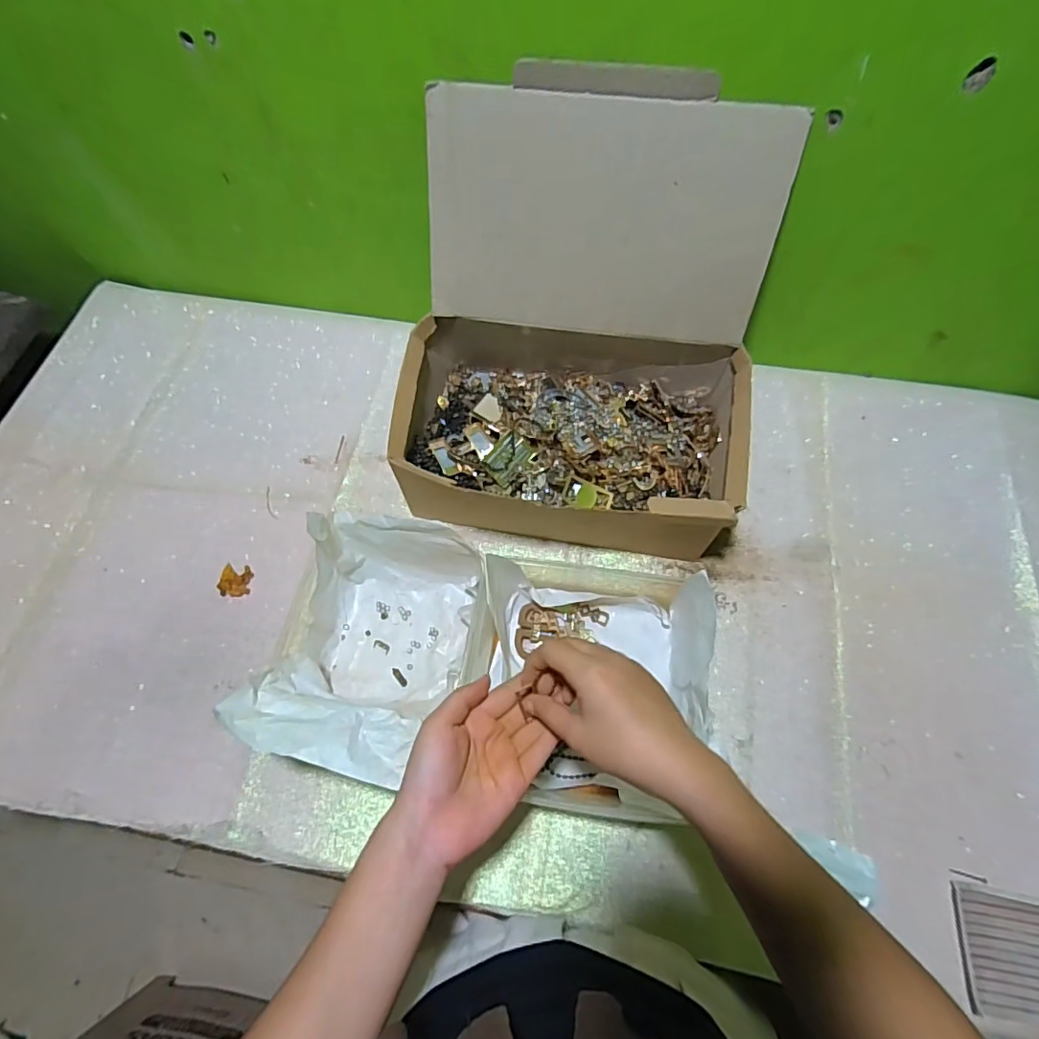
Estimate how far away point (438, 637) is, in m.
0.416
